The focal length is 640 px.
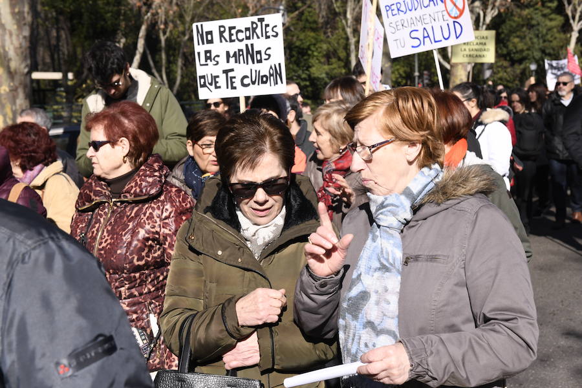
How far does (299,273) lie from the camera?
2.54 m

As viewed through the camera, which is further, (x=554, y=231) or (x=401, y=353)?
(x=554, y=231)

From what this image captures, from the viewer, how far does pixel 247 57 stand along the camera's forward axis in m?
5.30

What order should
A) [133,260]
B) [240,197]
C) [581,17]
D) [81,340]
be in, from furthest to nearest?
[581,17] > [133,260] > [240,197] > [81,340]

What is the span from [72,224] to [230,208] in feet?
3.71

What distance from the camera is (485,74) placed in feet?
62.4

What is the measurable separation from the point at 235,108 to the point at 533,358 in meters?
18.7

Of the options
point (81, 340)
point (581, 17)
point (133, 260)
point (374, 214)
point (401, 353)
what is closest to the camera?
point (81, 340)

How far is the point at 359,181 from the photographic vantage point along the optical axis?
8.17ft

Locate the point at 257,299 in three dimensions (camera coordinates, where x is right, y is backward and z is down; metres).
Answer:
(-0.12, -2.35, 0.39)

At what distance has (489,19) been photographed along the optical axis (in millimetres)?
26875

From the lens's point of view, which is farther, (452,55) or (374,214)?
(452,55)

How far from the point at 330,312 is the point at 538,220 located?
8.77 m

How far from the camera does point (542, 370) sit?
15.8 feet

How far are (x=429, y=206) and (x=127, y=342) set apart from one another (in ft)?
4.09

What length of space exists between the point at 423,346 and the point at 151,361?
1.61 m

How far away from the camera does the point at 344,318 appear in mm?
2254

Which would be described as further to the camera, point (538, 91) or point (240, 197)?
point (538, 91)

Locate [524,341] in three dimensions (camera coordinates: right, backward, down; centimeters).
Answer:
(70, -194, 44)

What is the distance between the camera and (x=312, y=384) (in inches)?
99.2

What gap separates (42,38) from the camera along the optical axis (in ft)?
115

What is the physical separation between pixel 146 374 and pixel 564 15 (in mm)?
45224

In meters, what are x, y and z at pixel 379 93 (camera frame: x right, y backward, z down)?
(0.31, -2.25, -0.35)
